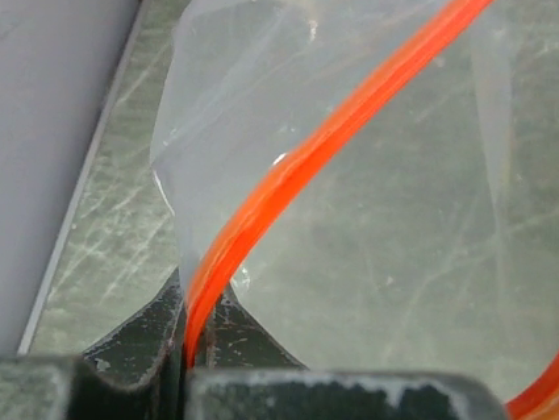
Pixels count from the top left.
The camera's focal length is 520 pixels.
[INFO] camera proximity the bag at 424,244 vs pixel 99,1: The bag at 424,244
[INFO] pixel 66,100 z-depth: 51.3 cm
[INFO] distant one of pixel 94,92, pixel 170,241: Pixel 94,92
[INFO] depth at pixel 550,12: 51.8 cm
